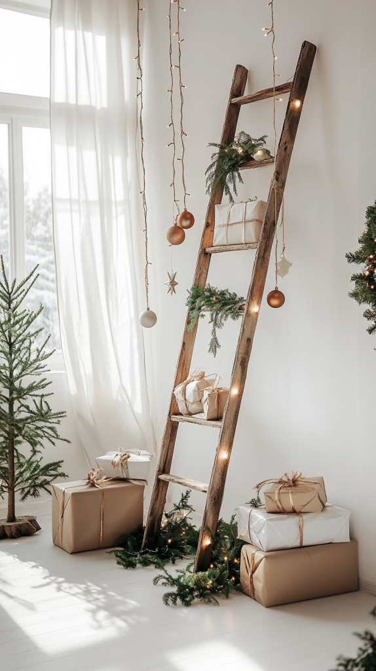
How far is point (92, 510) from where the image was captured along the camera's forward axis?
2994 millimetres

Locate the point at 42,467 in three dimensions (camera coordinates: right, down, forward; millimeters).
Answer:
(-841, 765, 3449)

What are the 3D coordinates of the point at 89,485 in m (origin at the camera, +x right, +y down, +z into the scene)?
(-0.51, 0.78, 3.09)

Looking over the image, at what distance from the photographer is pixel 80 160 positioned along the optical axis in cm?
393

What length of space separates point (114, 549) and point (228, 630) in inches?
41.5

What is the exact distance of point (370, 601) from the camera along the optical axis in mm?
2344

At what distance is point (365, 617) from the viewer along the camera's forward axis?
2.20 metres

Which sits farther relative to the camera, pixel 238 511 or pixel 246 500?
pixel 246 500

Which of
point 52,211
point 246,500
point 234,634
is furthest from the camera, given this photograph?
point 52,211

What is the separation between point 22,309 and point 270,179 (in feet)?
6.46

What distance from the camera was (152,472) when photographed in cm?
406

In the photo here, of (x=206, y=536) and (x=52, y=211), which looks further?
(x=52, y=211)

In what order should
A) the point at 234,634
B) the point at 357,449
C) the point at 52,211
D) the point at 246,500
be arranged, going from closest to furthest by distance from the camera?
the point at 234,634 < the point at 357,449 < the point at 246,500 < the point at 52,211

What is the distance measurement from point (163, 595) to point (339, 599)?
27.8 inches

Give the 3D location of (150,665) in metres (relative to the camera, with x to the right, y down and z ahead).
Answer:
(-0.12, 1.06, 1.91)

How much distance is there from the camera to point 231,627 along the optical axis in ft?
7.07

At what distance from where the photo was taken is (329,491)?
264 centimetres

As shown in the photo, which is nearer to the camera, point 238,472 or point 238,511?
point 238,511

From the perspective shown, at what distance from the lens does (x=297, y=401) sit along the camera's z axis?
111 inches

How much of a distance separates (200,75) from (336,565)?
2.74 metres

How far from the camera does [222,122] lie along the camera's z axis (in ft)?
10.9

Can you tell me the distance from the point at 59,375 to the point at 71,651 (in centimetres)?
221

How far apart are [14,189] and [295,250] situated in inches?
85.3
